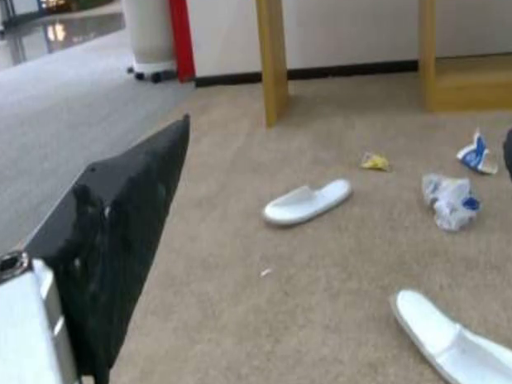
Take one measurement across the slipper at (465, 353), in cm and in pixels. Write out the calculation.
Actual size ≈ 8.2 cm
Edge pixels: (448, 382), (477, 335)
Size in pixels = √((477 - 448)² + (382 - 335)²) = 55 px
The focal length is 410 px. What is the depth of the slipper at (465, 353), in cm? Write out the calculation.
Depth = focal length × actual size / size in pixels = 410 × 8.2 / 55 = 61.1 cm
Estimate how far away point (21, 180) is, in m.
1.410
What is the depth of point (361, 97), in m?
1.778
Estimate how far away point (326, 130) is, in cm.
149.0
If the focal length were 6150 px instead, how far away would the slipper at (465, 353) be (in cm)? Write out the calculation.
Depth = focal length × actual size / size in pixels = 6150 × 8.2 / 55 = 916.9 cm
